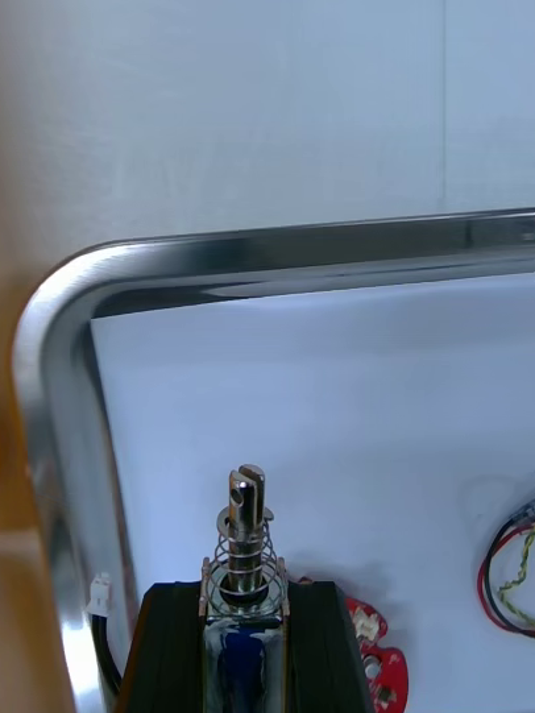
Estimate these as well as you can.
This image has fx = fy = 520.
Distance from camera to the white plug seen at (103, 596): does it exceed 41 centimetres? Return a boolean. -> False
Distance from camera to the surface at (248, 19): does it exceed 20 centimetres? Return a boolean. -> False
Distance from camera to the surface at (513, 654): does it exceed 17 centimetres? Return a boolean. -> True
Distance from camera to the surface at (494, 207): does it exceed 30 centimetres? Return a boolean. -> False
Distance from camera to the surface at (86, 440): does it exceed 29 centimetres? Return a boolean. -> False
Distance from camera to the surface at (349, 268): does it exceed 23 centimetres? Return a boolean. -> False
